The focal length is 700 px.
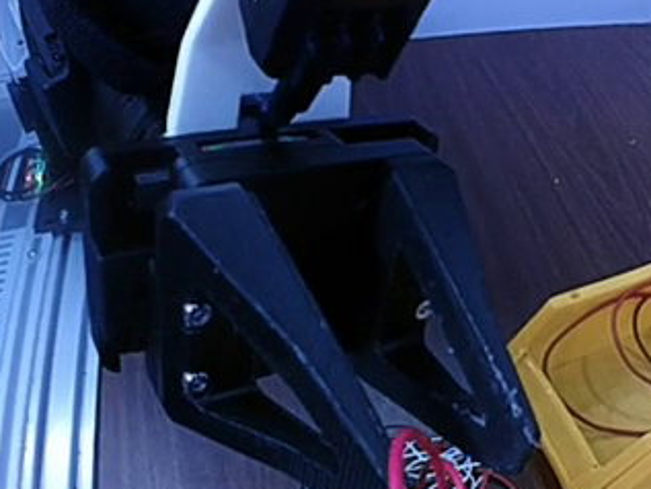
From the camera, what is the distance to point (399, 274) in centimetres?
18.0

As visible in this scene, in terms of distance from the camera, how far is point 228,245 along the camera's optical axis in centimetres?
14.4

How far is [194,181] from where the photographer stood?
15.5cm

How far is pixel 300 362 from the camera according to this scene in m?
0.133

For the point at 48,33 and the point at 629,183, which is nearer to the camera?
the point at 48,33

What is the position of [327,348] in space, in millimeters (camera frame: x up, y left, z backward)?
(-20, 0, -135)

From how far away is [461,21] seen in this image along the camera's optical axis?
0.869 m

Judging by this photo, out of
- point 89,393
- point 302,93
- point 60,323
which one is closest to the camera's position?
point 302,93

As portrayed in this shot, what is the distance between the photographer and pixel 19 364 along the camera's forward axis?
525 mm

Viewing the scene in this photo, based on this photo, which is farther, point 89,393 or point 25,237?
point 25,237

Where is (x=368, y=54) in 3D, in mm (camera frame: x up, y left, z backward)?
(44, -10, -158)

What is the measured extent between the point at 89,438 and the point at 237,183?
1.272 feet

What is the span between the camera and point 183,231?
0.144m

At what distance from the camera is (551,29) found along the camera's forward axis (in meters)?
0.811

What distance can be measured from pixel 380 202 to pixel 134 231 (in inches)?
2.49

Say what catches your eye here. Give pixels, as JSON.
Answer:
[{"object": "looped red cable", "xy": [643, 350]}]

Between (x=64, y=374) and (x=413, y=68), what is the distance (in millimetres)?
491

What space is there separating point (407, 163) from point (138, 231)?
2.77 inches
